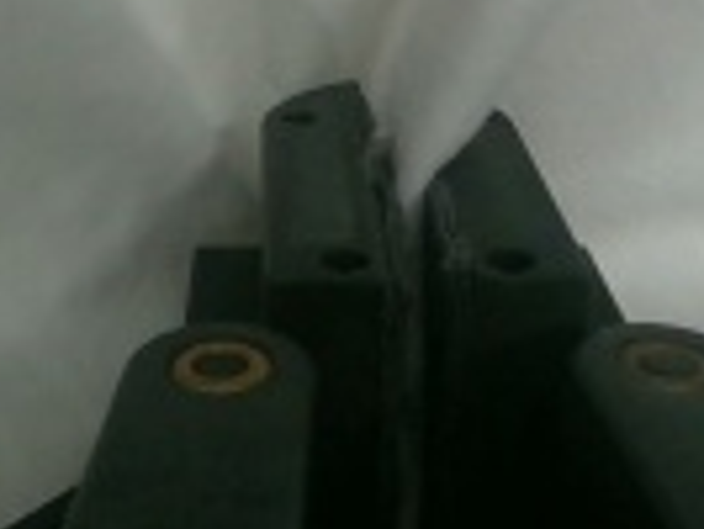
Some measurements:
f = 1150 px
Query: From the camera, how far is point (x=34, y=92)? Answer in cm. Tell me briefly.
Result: In camera coordinates, point (x=34, y=92) has a depth of 11.7 cm.
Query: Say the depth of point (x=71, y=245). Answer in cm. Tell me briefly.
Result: Point (x=71, y=245) lies at roughly 11.7 cm from the camera.
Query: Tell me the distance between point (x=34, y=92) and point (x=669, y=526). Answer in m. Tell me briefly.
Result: The segment joining point (x=34, y=92) and point (x=669, y=526) has a length of 0.079 m.
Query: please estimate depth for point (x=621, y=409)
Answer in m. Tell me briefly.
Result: The range from the camera to point (x=621, y=409) is 0.073 m.
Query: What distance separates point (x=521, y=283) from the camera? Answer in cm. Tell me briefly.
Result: The estimated depth of point (x=521, y=283) from the camera is 8.1 cm.
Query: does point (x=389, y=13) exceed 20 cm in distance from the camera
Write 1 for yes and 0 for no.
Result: 0
